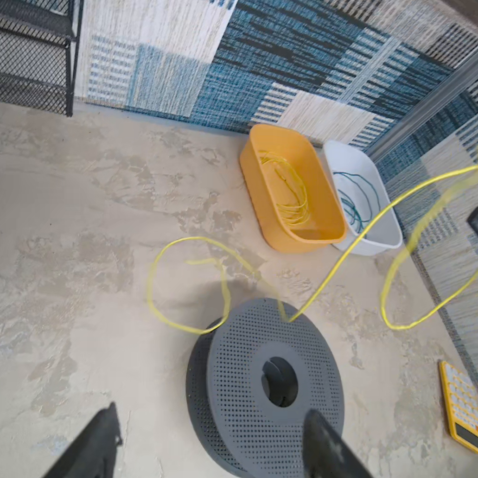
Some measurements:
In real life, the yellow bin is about 0.25 m long.
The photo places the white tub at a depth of 0.73 m.
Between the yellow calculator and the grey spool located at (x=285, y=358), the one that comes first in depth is the grey spool.
